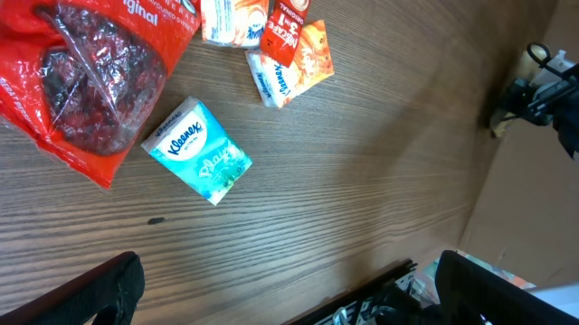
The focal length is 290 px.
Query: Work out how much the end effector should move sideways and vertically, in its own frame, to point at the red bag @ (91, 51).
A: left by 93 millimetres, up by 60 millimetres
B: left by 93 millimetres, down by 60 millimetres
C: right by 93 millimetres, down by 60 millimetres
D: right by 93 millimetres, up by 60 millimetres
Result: A
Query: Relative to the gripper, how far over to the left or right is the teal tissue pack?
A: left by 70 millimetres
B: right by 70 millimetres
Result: A
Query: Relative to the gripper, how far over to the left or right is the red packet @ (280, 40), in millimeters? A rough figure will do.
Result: left by 7 millimetres
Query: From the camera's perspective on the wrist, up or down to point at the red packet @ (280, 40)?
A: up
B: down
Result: A
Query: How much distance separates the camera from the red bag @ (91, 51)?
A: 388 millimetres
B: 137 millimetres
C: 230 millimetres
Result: B
